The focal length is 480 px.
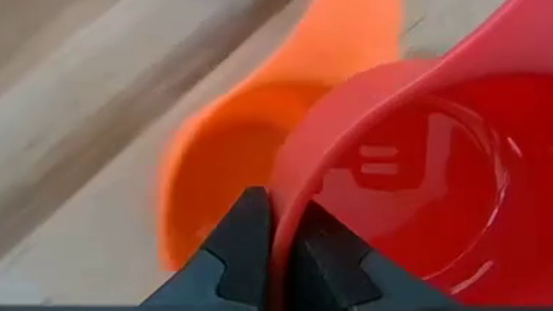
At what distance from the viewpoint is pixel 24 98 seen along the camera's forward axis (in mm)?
164

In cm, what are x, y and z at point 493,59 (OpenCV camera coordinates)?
(3.8, -1.7, 8.8)

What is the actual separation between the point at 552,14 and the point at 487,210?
2.47 inches

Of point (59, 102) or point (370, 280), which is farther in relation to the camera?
point (59, 102)

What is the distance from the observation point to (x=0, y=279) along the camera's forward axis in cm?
16.6

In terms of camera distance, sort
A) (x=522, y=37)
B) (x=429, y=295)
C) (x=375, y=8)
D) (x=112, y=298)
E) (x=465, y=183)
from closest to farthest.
(x=429, y=295) → (x=522, y=37) → (x=465, y=183) → (x=375, y=8) → (x=112, y=298)

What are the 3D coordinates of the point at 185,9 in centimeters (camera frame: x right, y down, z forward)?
(-3.6, -5.8, 18.3)

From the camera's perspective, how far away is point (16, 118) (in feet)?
0.538

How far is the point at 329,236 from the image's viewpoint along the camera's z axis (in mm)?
81

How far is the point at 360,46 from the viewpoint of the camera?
160mm

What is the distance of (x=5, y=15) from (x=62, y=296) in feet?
0.347

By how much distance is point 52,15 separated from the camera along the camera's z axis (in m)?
0.165

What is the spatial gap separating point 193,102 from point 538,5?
0.419 ft

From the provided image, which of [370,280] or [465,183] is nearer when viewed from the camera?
[370,280]

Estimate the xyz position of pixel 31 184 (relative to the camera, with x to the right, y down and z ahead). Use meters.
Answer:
(-0.090, 0.011, 0.168)

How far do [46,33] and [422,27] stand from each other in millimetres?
161

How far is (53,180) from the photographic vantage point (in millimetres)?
170

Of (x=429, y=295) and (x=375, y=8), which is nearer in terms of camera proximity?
(x=429, y=295)

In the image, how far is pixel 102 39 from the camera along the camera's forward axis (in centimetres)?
17.2

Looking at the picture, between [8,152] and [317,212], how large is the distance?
12.7cm

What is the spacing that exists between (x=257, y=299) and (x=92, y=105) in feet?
0.444

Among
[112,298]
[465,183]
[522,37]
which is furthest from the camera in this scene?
[112,298]

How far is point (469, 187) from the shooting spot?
0.438 ft
